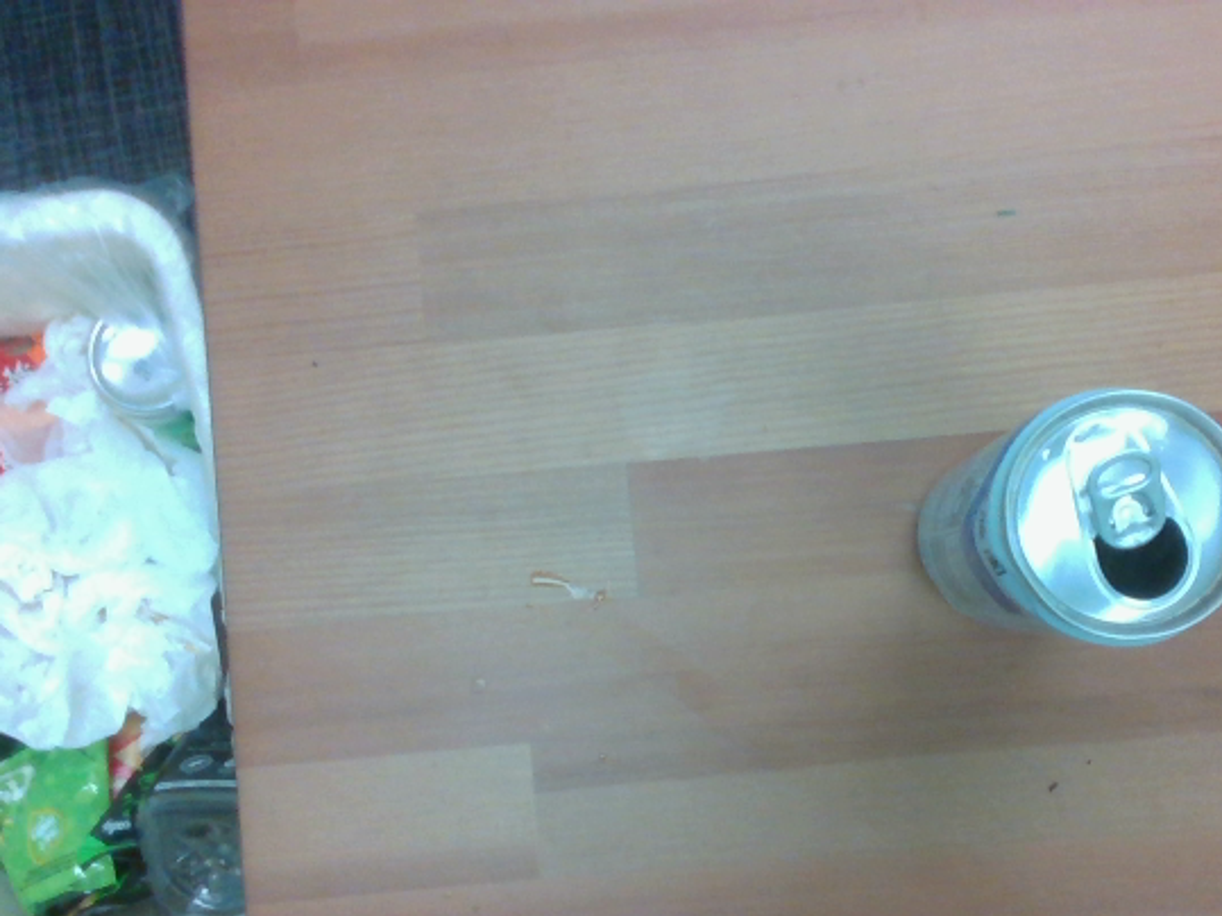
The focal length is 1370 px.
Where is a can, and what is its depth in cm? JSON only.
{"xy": [1100, 522], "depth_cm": 29.2}
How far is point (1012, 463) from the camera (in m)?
0.30
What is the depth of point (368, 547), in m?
0.43
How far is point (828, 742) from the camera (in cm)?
42.7
